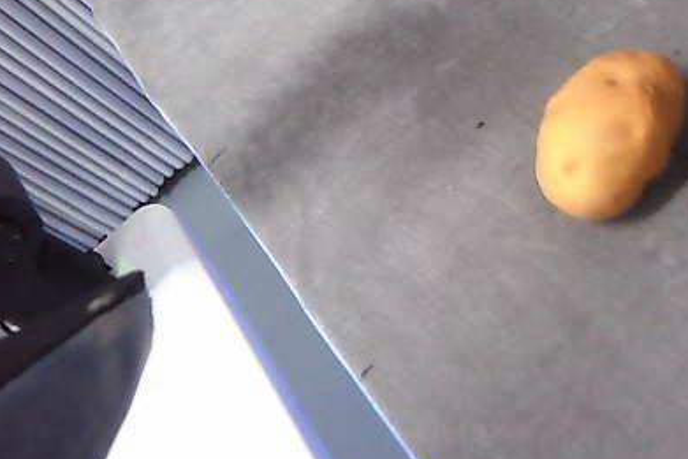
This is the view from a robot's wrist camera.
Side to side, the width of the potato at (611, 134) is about 6.6 cm.
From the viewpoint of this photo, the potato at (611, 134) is 38.1 cm away.
